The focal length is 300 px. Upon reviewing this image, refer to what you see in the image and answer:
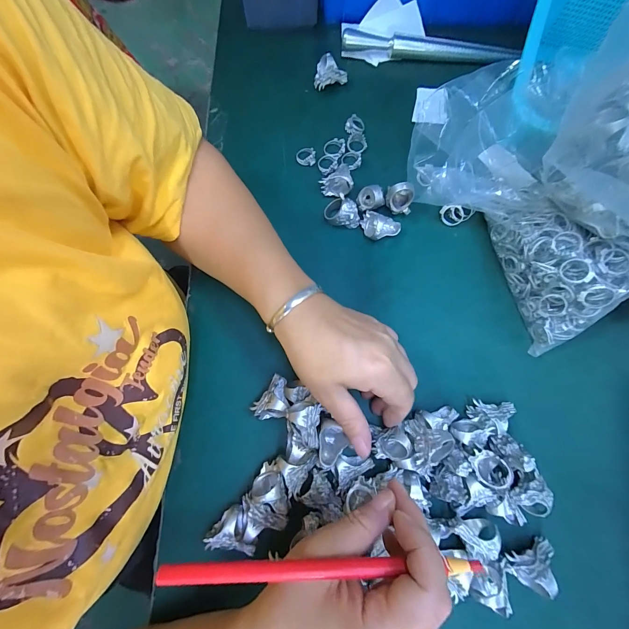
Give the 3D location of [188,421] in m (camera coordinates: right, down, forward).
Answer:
(-0.111, 0.095, 0.267)

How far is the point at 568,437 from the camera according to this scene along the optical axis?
0.898 feet

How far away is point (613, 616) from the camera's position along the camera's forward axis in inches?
9.41

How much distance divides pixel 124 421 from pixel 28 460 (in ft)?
0.15

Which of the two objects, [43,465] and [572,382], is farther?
[572,382]

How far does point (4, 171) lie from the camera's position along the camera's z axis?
0.12 m

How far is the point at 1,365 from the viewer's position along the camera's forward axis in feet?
0.39

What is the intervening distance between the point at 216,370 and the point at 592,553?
13.93 inches

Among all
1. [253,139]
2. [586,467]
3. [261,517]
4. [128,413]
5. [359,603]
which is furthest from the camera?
[253,139]

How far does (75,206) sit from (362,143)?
0.29 m

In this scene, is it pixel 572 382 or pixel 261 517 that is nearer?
pixel 261 517

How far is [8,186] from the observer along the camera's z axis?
120mm

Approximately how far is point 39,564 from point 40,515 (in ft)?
0.09

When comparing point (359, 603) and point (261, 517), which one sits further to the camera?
point (261, 517)

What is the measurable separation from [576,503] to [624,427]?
8.4 cm

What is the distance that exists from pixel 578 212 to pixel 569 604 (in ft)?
1.02

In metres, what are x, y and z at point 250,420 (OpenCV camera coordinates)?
(-0.057, 0.095, 0.270)

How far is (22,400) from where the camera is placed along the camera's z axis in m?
0.13

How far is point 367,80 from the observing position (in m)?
0.37

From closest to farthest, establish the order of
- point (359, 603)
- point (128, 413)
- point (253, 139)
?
point (359, 603)
point (128, 413)
point (253, 139)

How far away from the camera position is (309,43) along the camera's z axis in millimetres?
377

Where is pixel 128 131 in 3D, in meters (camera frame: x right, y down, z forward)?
(-0.100, -0.098, 0.162)

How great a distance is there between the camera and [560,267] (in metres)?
0.26
